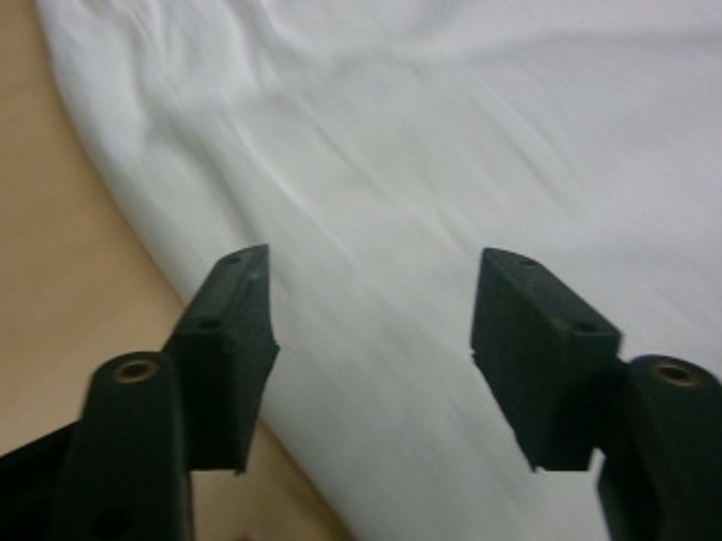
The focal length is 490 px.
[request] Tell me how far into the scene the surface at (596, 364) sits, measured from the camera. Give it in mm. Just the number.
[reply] 75
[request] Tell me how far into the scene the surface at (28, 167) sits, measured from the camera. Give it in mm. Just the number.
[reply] 222
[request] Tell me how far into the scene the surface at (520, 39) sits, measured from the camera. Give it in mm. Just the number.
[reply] 303
